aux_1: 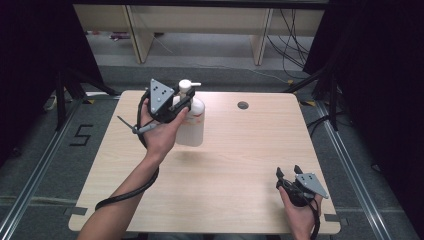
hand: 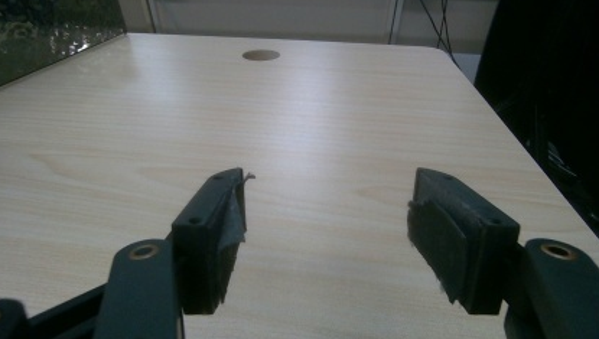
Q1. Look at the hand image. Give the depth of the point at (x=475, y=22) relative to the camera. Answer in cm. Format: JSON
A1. {"answer_cm": 137.9}

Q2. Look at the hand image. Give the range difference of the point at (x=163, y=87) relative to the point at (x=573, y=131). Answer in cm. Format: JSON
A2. {"answer_cm": -64.3}

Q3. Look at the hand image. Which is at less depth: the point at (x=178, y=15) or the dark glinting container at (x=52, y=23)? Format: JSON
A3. {"answer": "dark glinting container at (x=52, y=23)"}

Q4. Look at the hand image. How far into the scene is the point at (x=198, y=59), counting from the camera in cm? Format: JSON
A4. {"answer_cm": 43.4}

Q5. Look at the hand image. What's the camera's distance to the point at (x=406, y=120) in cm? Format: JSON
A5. {"answer_cm": 29.9}

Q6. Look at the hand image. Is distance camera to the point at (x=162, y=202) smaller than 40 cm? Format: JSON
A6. {"answer": true}

